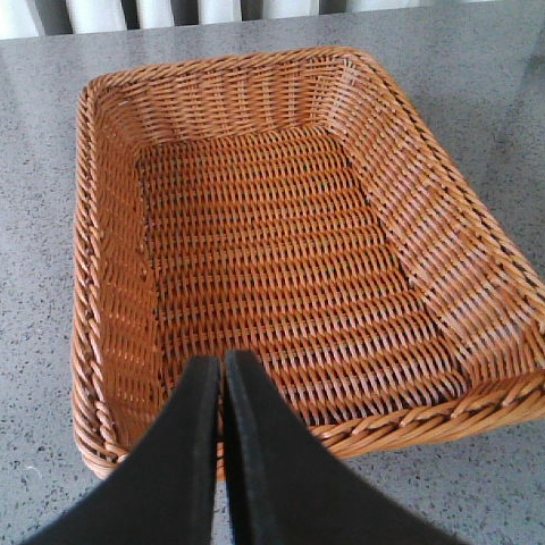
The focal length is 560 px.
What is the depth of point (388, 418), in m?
0.24
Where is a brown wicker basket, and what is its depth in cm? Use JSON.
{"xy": [271, 207], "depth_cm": 41.5}
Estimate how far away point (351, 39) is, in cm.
61.8
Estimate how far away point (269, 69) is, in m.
0.46
